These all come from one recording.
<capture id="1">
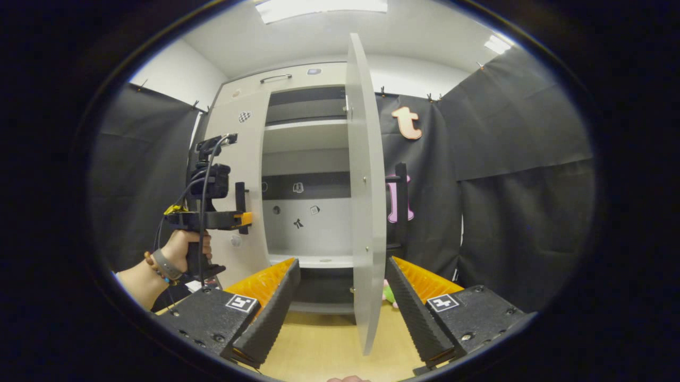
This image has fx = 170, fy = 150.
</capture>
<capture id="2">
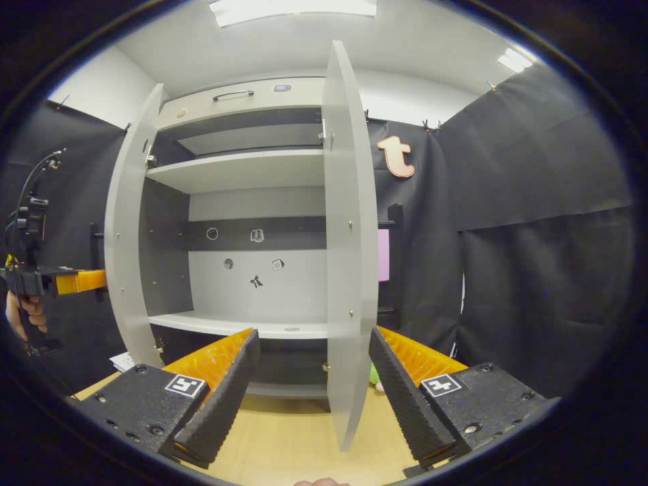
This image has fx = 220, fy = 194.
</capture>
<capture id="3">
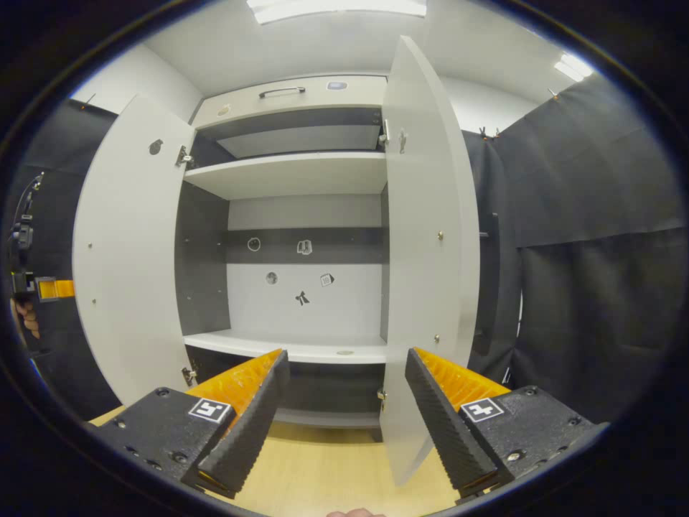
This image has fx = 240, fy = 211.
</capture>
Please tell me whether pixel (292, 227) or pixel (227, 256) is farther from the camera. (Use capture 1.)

pixel (292, 227)

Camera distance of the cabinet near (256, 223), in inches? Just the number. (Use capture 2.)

27.7

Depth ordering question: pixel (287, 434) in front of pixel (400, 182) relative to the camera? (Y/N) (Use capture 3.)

N

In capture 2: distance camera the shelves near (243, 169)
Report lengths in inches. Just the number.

18.8

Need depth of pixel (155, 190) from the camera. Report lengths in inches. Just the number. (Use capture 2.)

18.1

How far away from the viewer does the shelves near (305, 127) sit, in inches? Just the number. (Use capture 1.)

17.1

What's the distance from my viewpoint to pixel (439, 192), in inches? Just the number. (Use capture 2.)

39.6

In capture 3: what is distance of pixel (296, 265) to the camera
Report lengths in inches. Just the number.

27.4

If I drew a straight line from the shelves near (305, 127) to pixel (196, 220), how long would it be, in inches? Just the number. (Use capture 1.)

14.8

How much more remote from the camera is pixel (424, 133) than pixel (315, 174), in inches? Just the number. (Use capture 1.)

9.5

